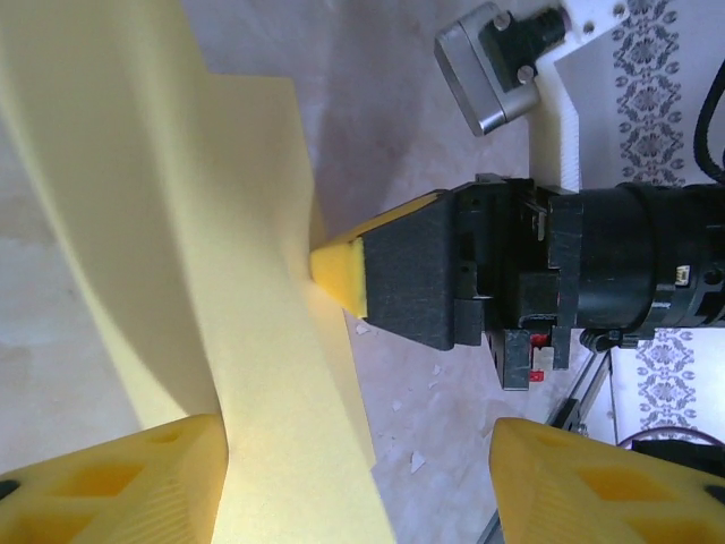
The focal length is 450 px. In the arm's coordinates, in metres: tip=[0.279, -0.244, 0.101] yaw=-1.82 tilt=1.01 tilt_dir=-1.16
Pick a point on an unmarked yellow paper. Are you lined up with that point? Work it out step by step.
Unmarked yellow paper: at (170, 169)
Spot straight below the gripper: (154, 392)
Gap right in the picture ≈ 0.000 m
Gap up in the picture ≈ 0.075 m
Picture right, in the arm's axes = (cos(yaw), sin(yaw)) = (cos(-1.82), sin(-1.82)) = (-0.247, -0.969)
Picture up, in the arm's axes = (-sin(yaw), cos(yaw)) = (0.969, -0.247)
Move = gap right · picture right + gap up · picture up = 0.000 · (-0.247, -0.969) + 0.075 · (0.969, -0.247) = (0.073, -0.019) m
Goal = tip + move = (0.279, -0.244) + (0.073, -0.019) = (0.352, -0.263) m
Length of the move = √(0.073² + (-0.019)²) = 0.075 m
Lined up (within 0.02 m)? 0.075 ≥ 0.02, so no
